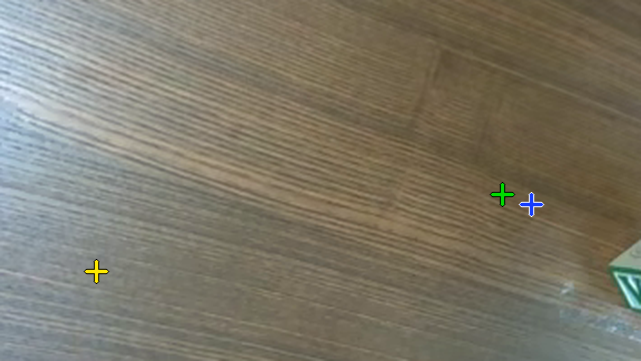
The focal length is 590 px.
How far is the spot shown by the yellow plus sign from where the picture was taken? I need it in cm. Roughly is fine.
26 cm
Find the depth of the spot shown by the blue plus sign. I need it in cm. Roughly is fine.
29 cm
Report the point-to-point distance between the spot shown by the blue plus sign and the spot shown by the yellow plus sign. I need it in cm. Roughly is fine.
20 cm
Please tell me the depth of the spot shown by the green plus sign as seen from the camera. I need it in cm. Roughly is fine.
28 cm
